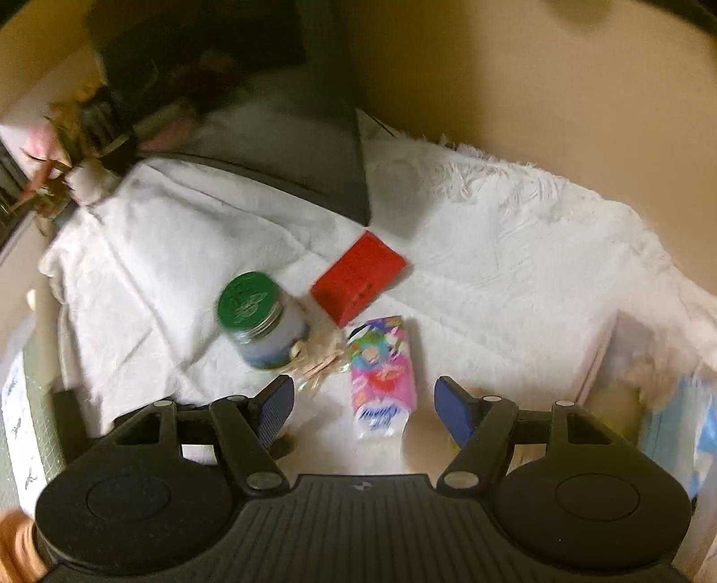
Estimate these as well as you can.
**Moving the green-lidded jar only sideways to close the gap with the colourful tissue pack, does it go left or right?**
Right

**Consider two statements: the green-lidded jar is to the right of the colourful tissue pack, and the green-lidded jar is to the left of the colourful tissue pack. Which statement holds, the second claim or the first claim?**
The second claim

